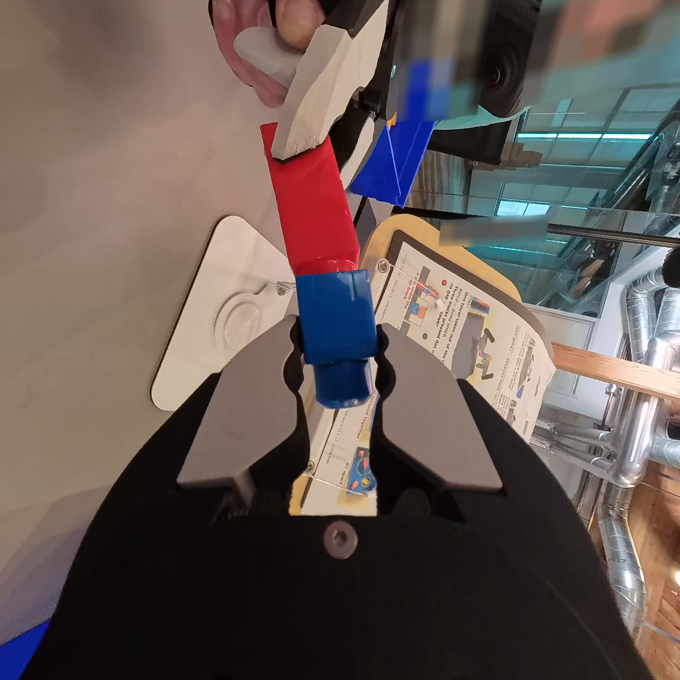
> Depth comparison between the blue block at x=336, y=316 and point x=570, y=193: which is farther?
point x=570, y=193
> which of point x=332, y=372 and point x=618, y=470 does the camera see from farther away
point x=618, y=470
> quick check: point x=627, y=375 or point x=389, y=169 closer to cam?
point x=389, y=169
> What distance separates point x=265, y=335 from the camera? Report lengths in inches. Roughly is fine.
4 inches
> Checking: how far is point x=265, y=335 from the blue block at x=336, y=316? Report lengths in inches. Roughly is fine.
1 inch
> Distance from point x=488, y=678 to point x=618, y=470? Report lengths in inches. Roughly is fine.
134 inches
